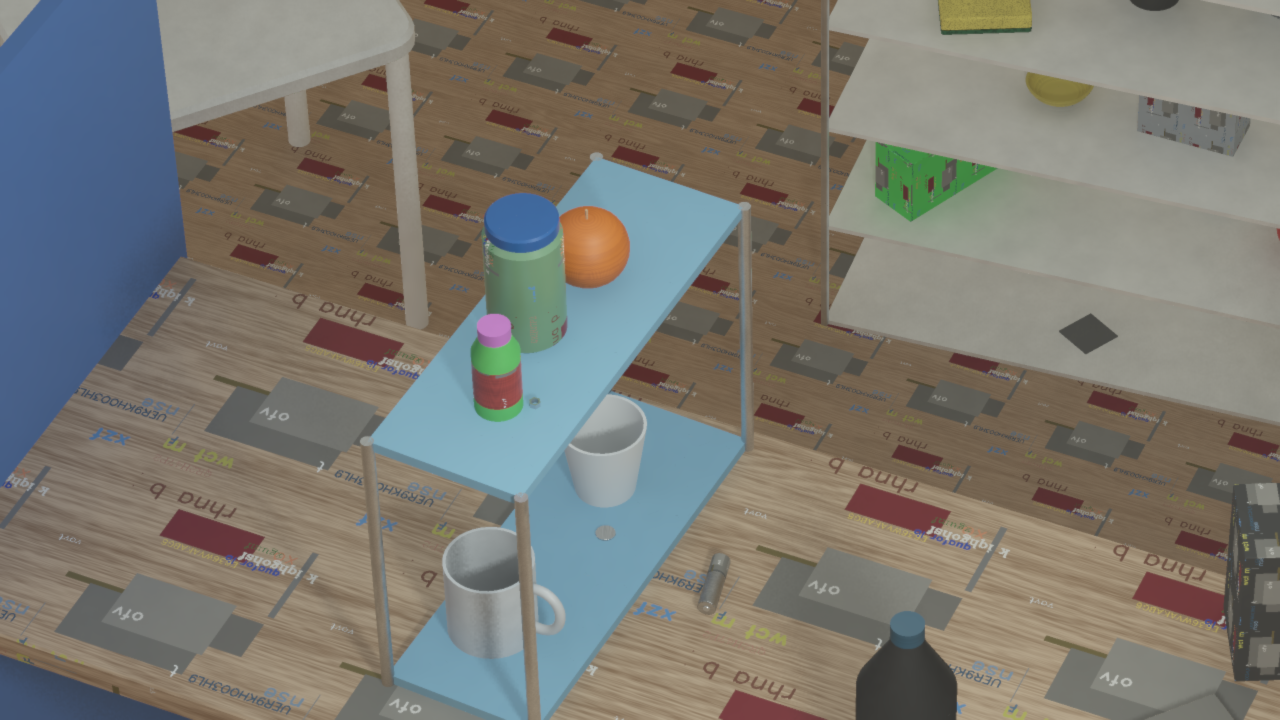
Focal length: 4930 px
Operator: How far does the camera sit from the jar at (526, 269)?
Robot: approx. 4.38 m
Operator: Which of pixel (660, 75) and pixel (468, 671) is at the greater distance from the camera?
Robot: pixel (660, 75)
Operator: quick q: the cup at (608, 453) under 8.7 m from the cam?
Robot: yes
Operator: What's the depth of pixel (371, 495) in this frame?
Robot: approx. 4.42 m
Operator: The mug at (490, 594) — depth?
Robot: approx. 4.54 m
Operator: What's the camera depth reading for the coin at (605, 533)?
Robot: approx. 4.71 m
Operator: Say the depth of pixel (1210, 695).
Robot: approx. 4.52 m
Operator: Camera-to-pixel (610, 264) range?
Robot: approx. 4.48 m
